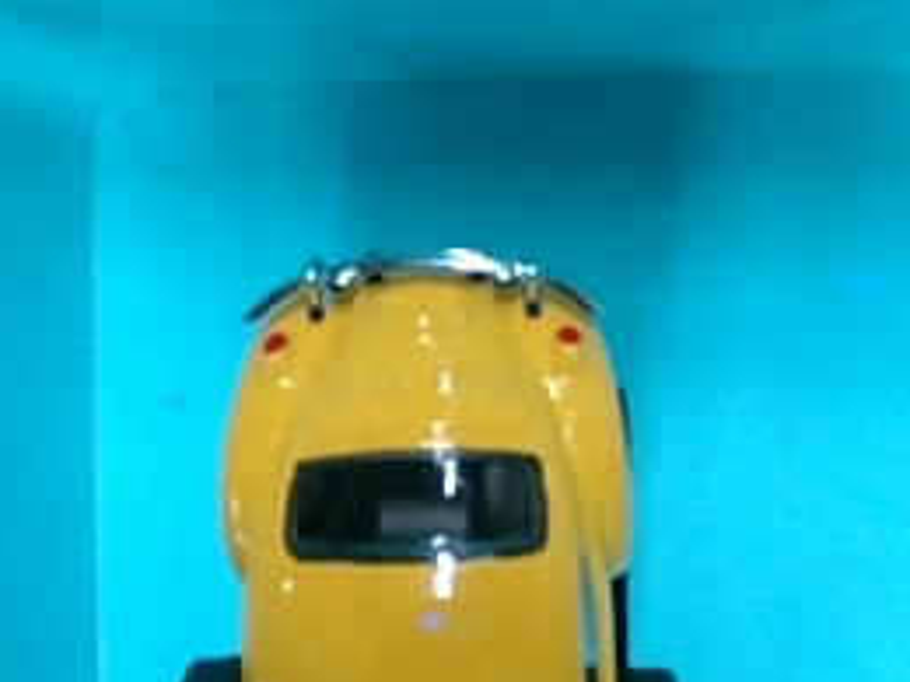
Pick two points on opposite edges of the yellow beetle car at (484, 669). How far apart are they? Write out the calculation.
Physical size ≈ 4.1 cm
Edge pixels: (239, 676), (624, 666)
Apparent size = √((624 - 239)² + (676 - 666)²) = 385 px
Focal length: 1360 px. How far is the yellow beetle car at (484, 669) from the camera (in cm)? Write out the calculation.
Depth = focal length × physical size / apparent size = 1360 × 4.1 / 385 = 14.5 cm
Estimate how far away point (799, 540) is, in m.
0.23
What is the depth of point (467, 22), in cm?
19.6
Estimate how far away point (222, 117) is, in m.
0.25
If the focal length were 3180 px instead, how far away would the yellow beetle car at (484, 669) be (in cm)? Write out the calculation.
Depth = focal length × physical size / apparent size = 3180 × 4.1 / 385 = 33.9 cm
